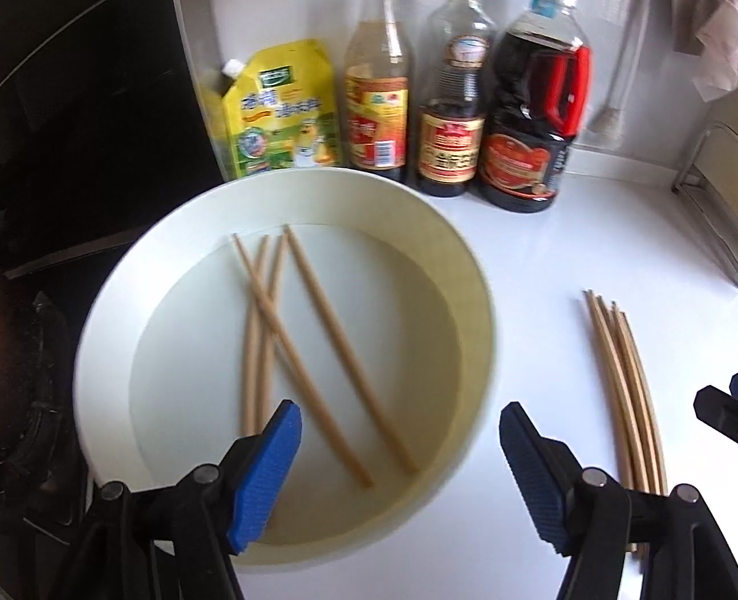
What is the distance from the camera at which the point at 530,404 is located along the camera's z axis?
0.755 ft

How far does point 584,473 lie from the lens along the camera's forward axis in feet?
0.21

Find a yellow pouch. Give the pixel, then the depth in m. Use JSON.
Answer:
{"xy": [273, 110], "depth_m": 0.337}

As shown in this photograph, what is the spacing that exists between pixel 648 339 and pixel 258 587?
384mm

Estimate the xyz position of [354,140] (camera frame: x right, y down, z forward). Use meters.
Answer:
(-0.018, -0.165, 0.335)

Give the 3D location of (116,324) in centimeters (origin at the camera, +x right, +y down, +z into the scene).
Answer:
(-20.6, 1.7, 22.9)

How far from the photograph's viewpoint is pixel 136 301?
252 mm

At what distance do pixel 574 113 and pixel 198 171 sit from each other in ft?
1.24

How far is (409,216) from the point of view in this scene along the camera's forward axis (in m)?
0.26

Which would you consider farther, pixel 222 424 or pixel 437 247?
pixel 437 247

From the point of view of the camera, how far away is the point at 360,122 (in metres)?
0.31

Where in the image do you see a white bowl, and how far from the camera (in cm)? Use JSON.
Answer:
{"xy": [116, 333], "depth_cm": 22.8}

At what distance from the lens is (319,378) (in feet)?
0.75

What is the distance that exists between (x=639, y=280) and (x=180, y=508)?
413mm

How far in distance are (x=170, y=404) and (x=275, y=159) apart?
0.28 metres

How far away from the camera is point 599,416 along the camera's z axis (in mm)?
216

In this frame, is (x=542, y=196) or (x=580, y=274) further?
(x=542, y=196)

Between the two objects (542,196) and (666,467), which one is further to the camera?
(542,196)

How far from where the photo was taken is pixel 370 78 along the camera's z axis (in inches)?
10.66
